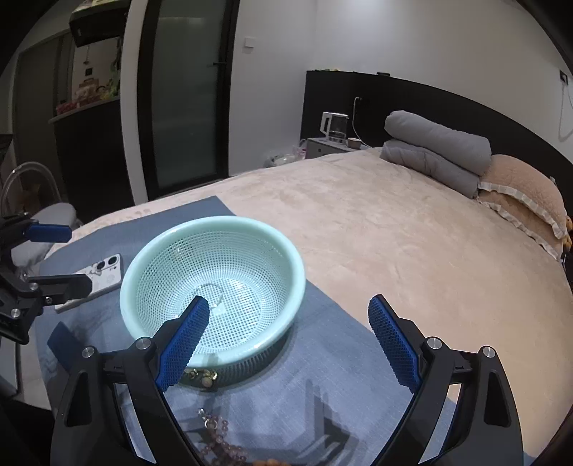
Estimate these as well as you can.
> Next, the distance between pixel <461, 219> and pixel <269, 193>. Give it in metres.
0.645
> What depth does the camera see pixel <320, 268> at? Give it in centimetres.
34.6
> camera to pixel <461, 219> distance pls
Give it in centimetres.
57.5
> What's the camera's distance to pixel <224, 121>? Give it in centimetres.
145.2
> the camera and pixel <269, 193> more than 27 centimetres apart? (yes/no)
yes
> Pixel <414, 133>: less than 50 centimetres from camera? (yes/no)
no
